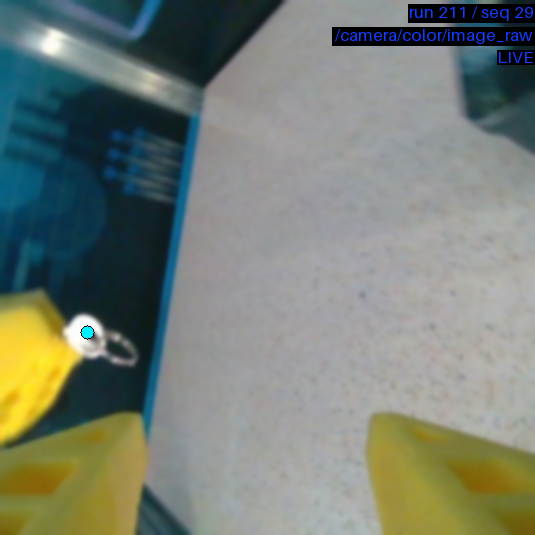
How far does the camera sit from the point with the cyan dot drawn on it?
14.5 cm.
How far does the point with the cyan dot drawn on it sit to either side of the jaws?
5.5 cm left.
